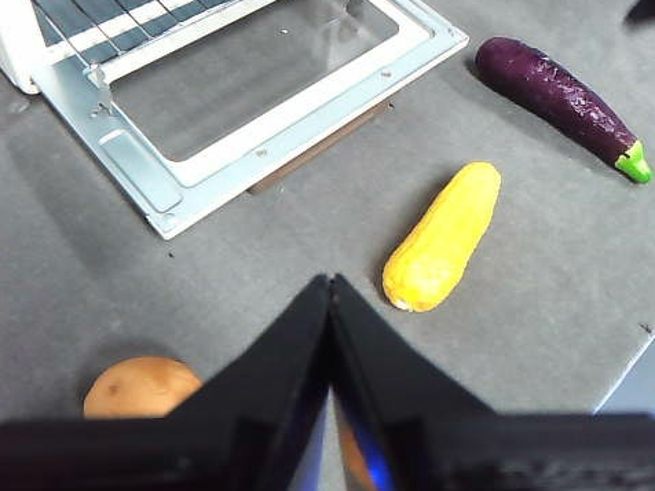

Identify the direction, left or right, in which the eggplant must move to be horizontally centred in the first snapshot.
left
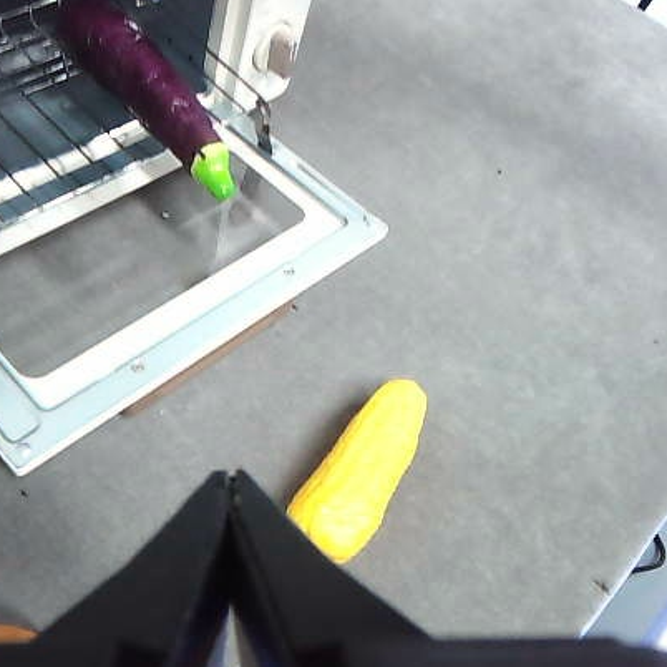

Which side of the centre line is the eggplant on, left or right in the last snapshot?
left
